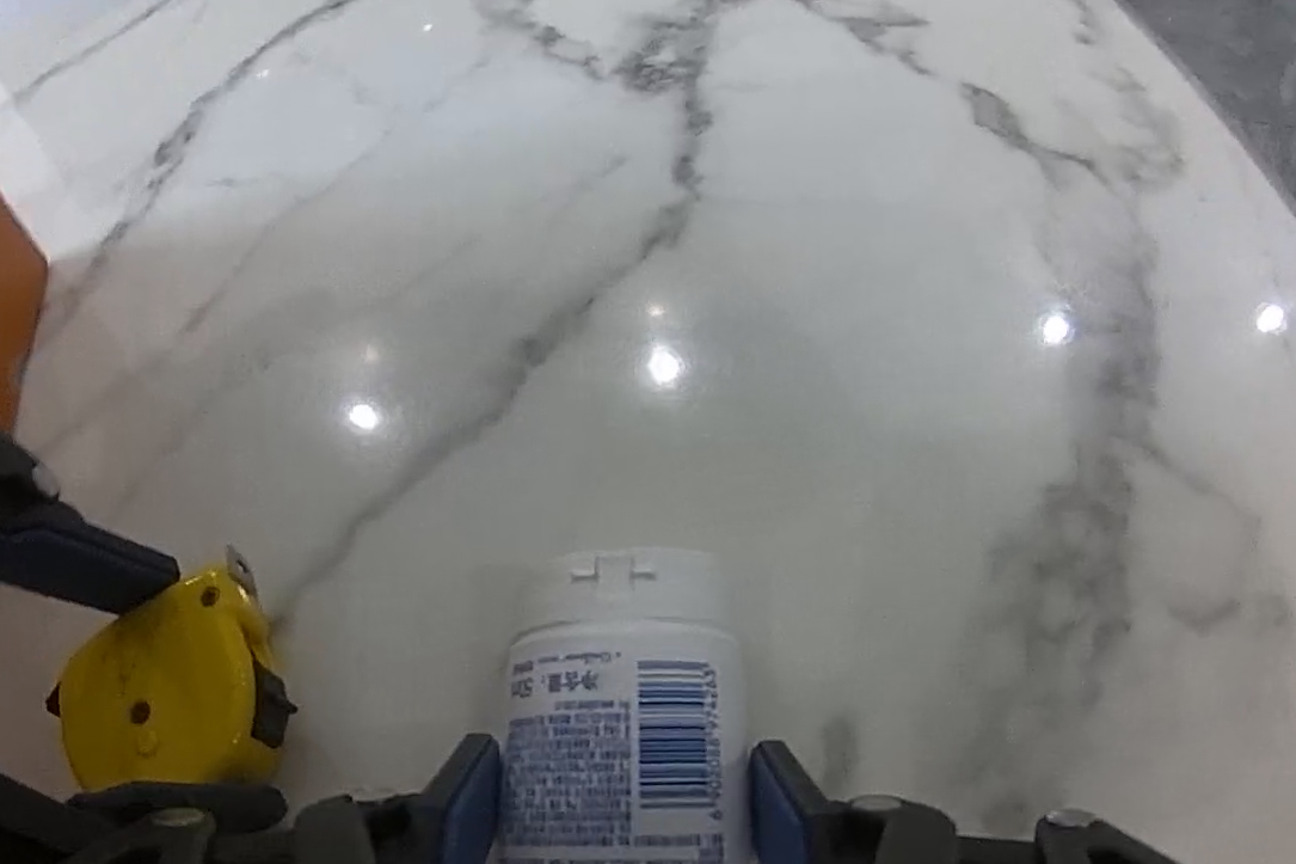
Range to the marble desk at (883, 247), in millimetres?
The distance from the camera to the marble desk at (883, 247) is 233 mm.
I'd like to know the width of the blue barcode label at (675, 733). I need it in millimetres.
The blue barcode label at (675, 733) is approximately 12 mm in width.
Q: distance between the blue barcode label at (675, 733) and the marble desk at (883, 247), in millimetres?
In the real scene, the blue barcode label at (675, 733) and the marble desk at (883, 247) are separated by 163 mm, point to point.
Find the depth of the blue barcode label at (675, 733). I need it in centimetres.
Measured from the camera, the blue barcode label at (675, 733) is 13.2 cm away.
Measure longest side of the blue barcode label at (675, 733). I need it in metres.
In real life, the blue barcode label at (675, 733) is about 0.023 m long.
